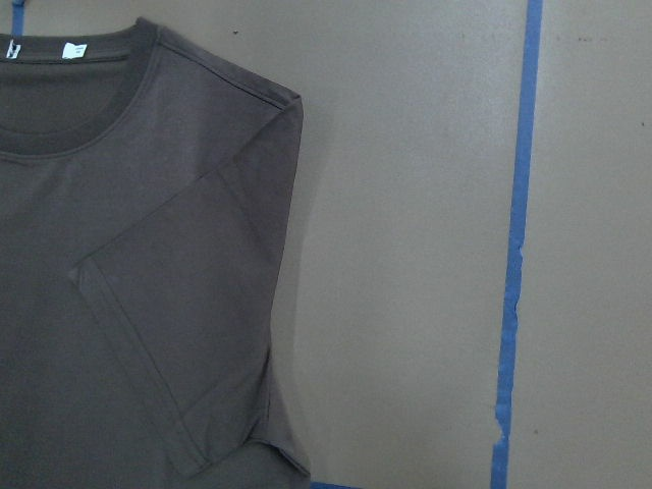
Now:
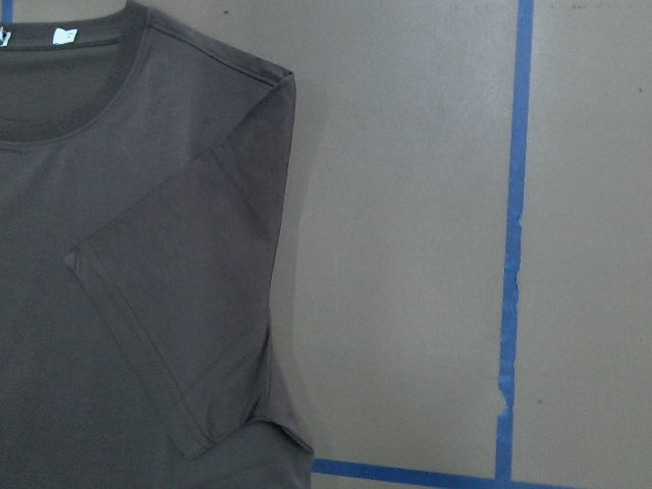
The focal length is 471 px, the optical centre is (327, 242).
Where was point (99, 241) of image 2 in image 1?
[102, 257]
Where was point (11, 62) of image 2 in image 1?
[20, 75]
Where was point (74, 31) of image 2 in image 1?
[84, 46]
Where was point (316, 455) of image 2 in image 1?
[312, 479]
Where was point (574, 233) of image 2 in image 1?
[574, 265]
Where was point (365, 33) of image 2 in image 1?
[373, 58]
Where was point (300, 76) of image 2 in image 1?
[307, 100]
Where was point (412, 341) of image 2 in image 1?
[411, 367]
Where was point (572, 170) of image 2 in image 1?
[574, 202]
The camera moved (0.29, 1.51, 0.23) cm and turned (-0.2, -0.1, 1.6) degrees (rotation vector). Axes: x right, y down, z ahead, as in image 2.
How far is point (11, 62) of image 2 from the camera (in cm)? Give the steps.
Same point in image 1: (20, 75)
Lens distortion: small
With the camera's turn undone = (20, 75) rotated by (0.2, 0.1, -1.6) degrees = (16, 82)
Parallax in y = 82 − 62 = 20 px
Pixels from centre = 82 − 242 = -160 px
Depth = (focal length × move down − pixels from centre × move ahead) ÷ parallax = (471 × 1.51 − (-160) × 0.23) ÷ 20 = (711.21 − (-36.8)) ÷ 20 = 748.01 ÷ 20 = 37.4 cm
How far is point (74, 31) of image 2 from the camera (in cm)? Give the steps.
Same point in image 1: (84, 46)
Lens distortion: small
With the camera's turn undone = (84, 46) rotated by (0.2, 0.1, -1.6) degrees = (79, 51)
Parallax in y = 51 − 31 = 20 px
Pixels from centre = 51 − 242 = -191 px
Depth = (focal length × move down − pixels from centre × move ahead) ÷ parallax = (471 × 1.51 − (-191) × 0.23) ÷ 20 = (711.21 − (-43.93)) ÷ 20 = 755.14 ÷ 20 = 37.8 cm
